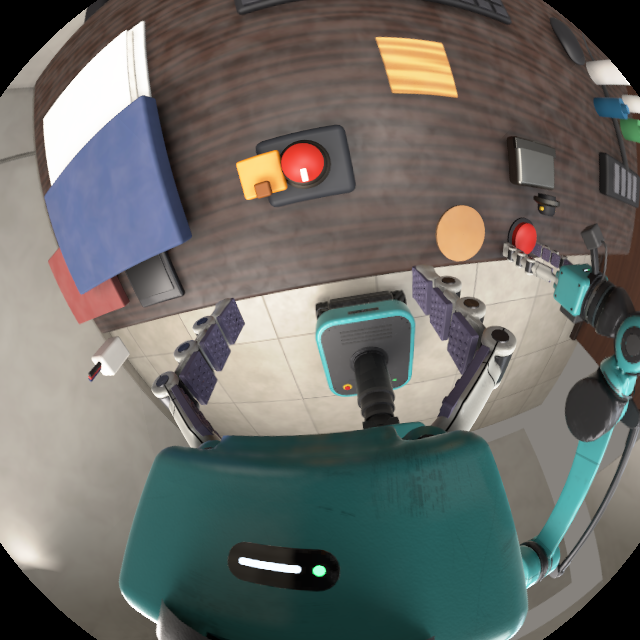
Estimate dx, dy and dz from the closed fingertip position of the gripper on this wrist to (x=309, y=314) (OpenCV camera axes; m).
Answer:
(-0.059, -0.014, 1.133)

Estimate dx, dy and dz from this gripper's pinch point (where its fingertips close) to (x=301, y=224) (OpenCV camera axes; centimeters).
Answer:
(-2.7, -11.6, 15.7)

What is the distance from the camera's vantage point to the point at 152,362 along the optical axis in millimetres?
1575

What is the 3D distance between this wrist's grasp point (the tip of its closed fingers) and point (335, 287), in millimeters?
1051

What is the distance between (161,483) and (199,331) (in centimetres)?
9.8

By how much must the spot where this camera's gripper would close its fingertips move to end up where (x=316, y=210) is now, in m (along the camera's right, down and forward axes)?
(-0.006, -0.132, 0.145)

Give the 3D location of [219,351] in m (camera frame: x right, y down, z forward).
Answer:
(-0.057, 0.018, 0.123)

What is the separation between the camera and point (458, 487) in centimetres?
2.8

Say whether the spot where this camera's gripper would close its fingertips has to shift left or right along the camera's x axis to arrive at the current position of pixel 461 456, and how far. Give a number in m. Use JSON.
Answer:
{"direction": "right", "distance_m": 0.024}

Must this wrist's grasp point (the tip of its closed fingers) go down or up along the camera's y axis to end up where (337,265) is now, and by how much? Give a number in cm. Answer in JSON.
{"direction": "up", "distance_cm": 6.5}

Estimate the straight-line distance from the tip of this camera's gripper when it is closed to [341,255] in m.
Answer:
0.199

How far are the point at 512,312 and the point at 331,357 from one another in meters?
1.289

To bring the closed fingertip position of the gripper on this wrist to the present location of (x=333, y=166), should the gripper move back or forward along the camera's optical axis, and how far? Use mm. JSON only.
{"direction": "forward", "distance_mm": 82}

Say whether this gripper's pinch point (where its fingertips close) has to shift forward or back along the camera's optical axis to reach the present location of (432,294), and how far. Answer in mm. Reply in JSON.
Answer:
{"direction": "back", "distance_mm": 39}

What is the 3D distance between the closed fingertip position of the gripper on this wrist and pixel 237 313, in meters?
0.059

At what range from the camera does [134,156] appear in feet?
0.616

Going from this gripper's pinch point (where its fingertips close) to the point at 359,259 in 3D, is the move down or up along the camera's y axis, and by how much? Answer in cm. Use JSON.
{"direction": "up", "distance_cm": 7.3}

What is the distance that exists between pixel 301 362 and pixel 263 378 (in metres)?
0.329

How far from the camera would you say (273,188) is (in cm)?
23.3

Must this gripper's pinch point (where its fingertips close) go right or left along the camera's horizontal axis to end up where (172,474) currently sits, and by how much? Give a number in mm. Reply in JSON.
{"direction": "left", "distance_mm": 36}
